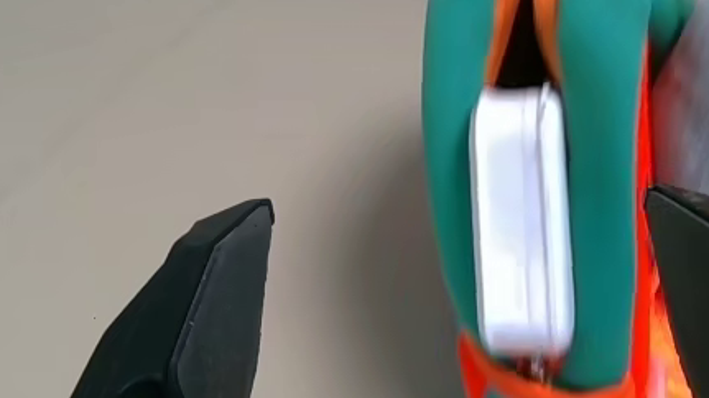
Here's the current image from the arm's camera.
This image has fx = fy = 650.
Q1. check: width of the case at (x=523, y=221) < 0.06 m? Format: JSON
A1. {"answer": true}

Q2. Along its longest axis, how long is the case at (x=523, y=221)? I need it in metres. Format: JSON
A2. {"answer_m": 0.087}

